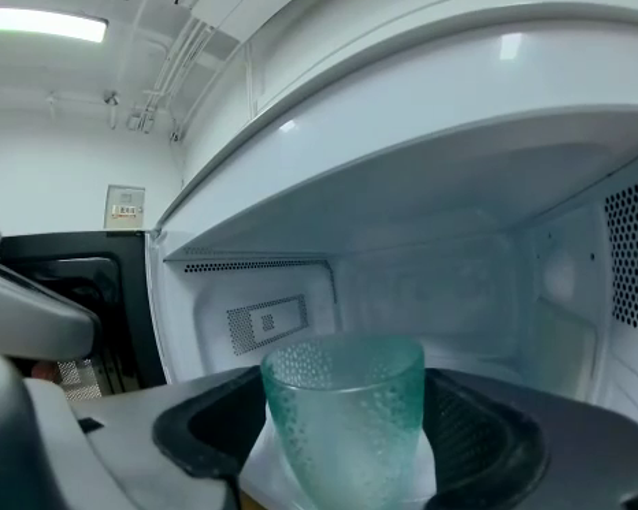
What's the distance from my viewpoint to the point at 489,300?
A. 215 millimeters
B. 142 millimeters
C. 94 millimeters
A.
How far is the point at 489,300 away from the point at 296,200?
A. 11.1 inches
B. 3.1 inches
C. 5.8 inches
A.
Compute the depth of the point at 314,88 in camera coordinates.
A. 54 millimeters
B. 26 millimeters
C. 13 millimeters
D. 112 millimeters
A.
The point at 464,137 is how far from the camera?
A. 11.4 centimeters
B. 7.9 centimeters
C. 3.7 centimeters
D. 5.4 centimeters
C.
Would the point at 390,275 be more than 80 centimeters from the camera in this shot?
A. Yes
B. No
B.
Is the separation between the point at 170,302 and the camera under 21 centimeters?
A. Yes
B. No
A.
